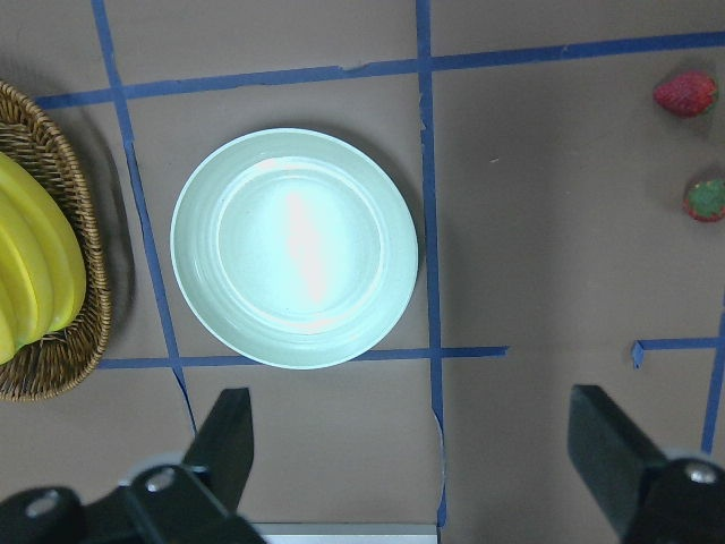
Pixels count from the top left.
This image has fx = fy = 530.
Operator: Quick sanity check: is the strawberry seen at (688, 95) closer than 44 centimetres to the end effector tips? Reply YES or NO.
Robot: YES
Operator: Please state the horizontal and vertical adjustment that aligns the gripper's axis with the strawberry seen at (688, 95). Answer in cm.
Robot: right: 19.8 centimetres / up: 11.3 centimetres
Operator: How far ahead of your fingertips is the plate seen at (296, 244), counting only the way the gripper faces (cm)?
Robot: ~27.7 centimetres
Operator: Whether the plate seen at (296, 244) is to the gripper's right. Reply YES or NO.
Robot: NO
